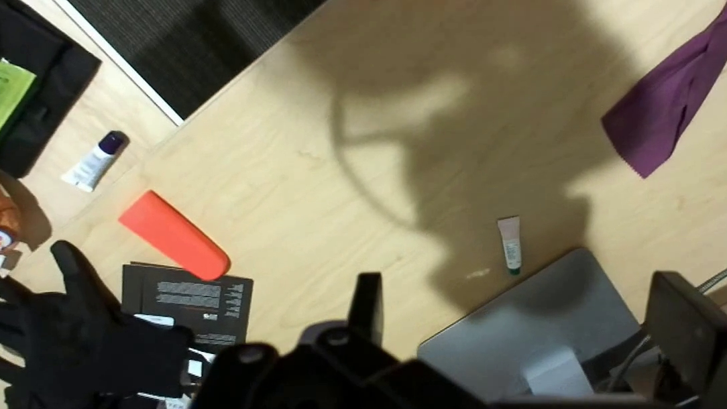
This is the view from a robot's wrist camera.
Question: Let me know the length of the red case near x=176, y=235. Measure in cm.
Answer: ~10.5 centimetres

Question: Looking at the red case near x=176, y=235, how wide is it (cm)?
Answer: ~4.3 centimetres

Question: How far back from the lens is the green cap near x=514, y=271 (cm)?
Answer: ~56.1 centimetres

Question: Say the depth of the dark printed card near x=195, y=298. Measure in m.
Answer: ~0.532 metres

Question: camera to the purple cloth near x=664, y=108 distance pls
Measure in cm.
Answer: ~47.6 centimetres

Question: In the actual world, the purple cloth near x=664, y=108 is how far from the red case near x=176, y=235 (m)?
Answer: ~0.490 metres

